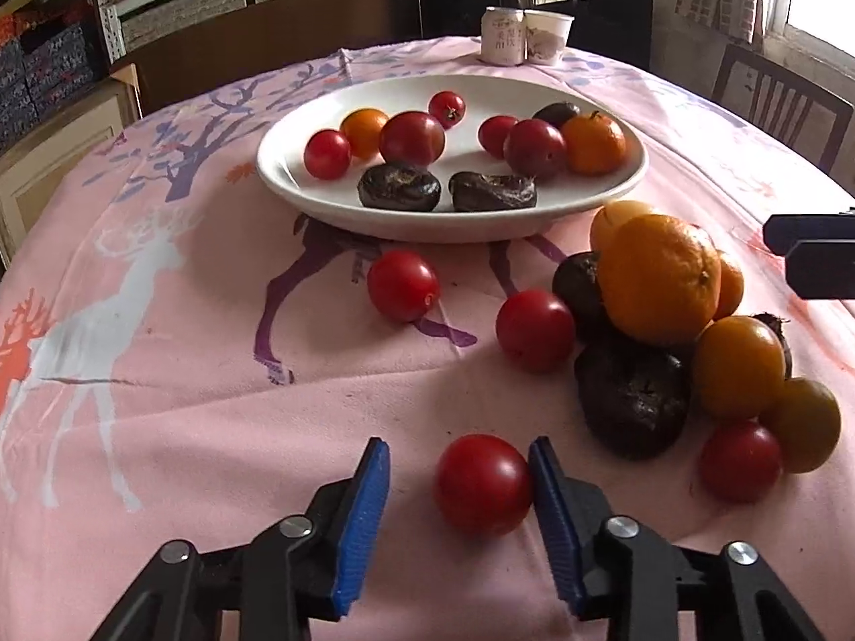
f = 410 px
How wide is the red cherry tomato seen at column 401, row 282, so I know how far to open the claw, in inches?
Edge to edge, the red cherry tomato seen at column 401, row 282 spans 1.1 inches.
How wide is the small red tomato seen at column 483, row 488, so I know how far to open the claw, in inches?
Edge to edge, the small red tomato seen at column 483, row 488 spans 1.0 inches.
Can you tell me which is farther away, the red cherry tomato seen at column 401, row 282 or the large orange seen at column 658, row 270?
Comparing the red cherry tomato seen at column 401, row 282 with the large orange seen at column 658, row 270, the object at greater depth is the red cherry tomato.
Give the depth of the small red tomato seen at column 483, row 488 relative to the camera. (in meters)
Measured from the camera, the small red tomato seen at column 483, row 488 is 0.102 meters away.
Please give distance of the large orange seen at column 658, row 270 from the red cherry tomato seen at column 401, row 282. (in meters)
In the real scene, the large orange seen at column 658, row 270 and the red cherry tomato seen at column 401, row 282 are separated by 0.095 meters, point to point.
